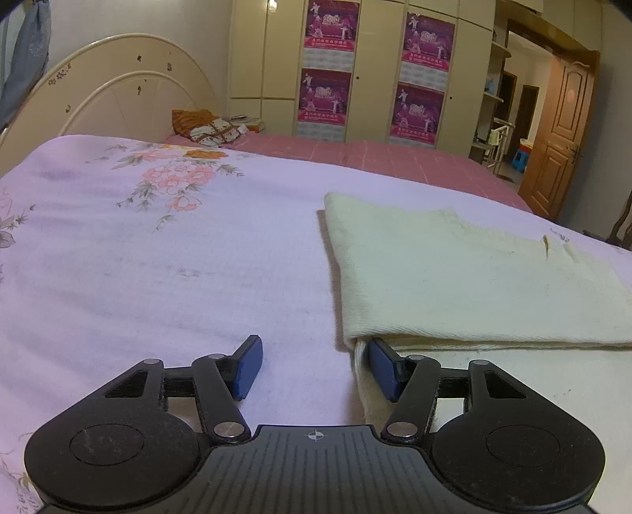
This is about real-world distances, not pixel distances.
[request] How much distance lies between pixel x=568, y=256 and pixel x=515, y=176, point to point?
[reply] 477.8cm
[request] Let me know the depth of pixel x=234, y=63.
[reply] 180.9cm
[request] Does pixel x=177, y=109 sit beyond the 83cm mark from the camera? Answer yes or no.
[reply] yes
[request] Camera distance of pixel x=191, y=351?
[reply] 14.2cm
